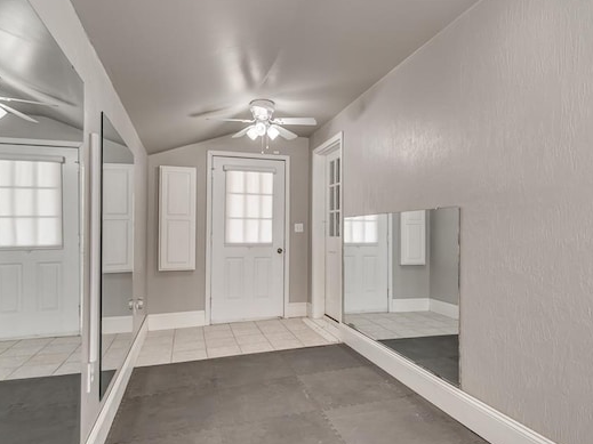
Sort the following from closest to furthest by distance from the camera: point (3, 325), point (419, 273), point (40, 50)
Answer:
point (3, 325)
point (40, 50)
point (419, 273)

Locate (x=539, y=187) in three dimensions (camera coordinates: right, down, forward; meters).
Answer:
(1.17, -0.16, 1.70)

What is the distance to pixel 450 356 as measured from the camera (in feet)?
7.44

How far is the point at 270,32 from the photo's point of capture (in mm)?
2104

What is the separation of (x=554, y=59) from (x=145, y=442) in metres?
2.82

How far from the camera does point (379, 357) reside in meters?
2.97

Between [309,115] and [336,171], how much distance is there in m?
0.74

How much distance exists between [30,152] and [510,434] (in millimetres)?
2382

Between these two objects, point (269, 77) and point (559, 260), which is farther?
point (269, 77)

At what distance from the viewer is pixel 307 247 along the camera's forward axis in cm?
492

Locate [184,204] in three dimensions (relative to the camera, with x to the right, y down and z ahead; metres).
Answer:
(-1.36, -0.20, 4.42)

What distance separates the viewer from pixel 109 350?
2111mm

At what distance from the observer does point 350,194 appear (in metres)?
3.70

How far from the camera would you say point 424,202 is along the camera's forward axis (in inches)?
99.0

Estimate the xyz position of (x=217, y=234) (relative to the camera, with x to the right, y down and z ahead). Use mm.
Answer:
(-1004, 167, 4625)

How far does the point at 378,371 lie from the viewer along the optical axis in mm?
2890

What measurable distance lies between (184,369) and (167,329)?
1.46 meters

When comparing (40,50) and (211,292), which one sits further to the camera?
(211,292)

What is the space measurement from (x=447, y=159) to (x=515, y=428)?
1.55 metres

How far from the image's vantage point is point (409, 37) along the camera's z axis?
241cm

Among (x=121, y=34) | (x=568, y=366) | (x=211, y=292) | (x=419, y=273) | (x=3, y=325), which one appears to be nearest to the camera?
(x=3, y=325)

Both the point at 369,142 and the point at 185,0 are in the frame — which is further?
the point at 369,142

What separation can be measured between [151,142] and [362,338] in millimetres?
2955
